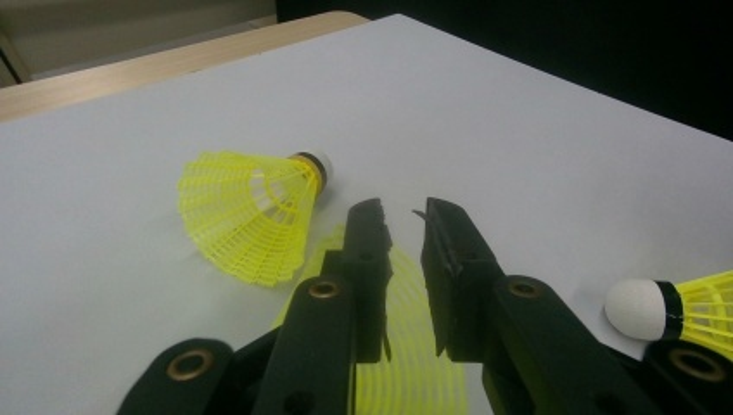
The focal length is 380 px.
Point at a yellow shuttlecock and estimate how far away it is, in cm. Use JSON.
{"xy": [248, 215], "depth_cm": 18.6}
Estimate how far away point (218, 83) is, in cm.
30.4
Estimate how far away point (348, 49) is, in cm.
37.4
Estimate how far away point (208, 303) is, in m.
0.167
